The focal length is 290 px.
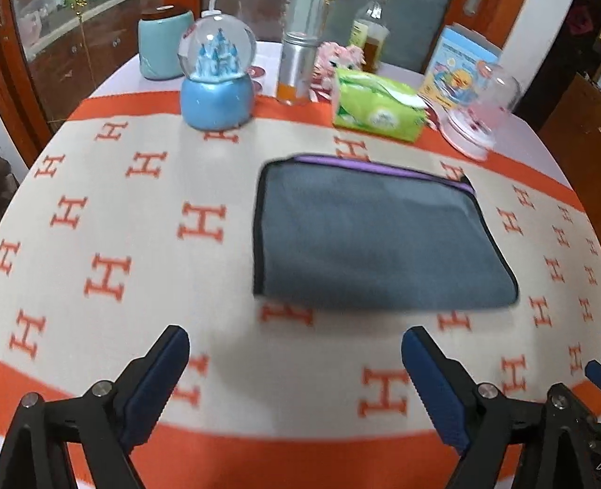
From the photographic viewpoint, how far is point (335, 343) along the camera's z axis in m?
0.235

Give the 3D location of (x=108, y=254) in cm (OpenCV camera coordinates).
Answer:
(-19.0, 0.9, 24.1)

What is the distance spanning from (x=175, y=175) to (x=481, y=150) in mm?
485

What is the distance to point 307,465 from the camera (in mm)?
177

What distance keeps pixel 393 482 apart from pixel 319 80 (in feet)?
1.899

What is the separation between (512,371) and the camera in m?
0.240

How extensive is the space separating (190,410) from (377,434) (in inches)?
6.04

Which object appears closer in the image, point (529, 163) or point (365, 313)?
point (365, 313)

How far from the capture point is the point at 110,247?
24.6 cm

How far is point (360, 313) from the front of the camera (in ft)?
0.832

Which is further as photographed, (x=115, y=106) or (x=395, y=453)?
(x=115, y=106)

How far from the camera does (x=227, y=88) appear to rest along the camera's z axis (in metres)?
0.307

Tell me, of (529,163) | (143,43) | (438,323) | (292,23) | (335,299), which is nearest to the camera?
(335,299)

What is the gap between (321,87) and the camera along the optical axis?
46.8 centimetres

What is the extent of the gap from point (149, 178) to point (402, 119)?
0.345m

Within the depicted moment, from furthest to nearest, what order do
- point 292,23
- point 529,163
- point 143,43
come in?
point 292,23 → point 529,163 → point 143,43

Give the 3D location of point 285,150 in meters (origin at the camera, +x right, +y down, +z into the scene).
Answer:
(-0.018, -0.119, 0.352)

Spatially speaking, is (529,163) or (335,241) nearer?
(335,241)

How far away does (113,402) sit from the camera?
0.060 metres

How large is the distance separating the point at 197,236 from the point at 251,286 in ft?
0.246

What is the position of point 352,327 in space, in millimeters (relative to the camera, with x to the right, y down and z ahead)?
(46, 73, 245)

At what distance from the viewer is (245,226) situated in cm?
28.3

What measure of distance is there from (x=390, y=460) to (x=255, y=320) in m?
0.172
